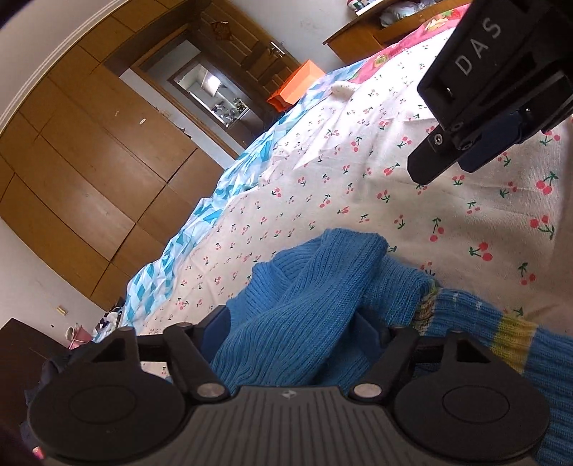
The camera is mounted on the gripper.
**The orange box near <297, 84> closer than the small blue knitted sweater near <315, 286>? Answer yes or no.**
No

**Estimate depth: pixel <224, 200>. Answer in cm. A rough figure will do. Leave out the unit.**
80

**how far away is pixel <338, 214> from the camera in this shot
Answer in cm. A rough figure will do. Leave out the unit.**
26

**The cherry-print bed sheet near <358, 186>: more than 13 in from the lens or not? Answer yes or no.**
No

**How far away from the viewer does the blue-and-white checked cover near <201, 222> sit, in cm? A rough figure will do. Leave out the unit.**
68

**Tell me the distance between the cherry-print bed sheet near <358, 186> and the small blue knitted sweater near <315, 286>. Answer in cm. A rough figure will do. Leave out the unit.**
14

